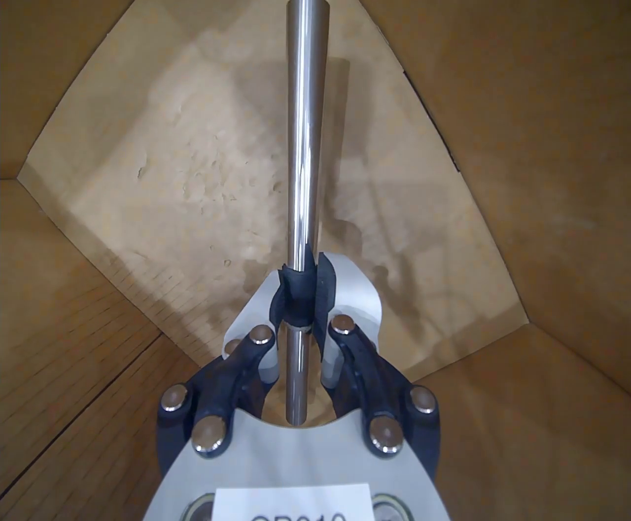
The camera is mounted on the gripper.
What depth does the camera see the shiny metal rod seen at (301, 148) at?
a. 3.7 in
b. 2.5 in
a
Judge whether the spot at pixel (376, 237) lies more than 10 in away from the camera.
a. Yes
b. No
b
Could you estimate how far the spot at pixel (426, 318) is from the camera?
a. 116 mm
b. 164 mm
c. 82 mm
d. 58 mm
b
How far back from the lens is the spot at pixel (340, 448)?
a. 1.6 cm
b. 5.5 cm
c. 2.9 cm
b
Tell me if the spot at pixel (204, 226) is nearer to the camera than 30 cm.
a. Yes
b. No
a
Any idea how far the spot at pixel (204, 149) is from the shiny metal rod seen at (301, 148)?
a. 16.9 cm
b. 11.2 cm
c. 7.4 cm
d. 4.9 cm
c
